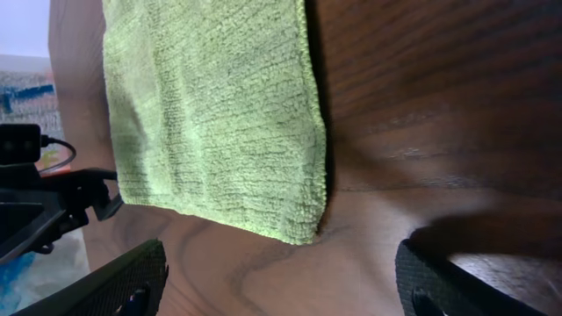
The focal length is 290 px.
What horizontal-and-vertical displacement aligns the gripper with the green cloth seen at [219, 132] in mm? 33 millimetres left and 18 millimetres up, then it's aligned.
What forward distance along the gripper's axis separates the fingertips from the green cloth in mm? About 79 millimetres, forward only.
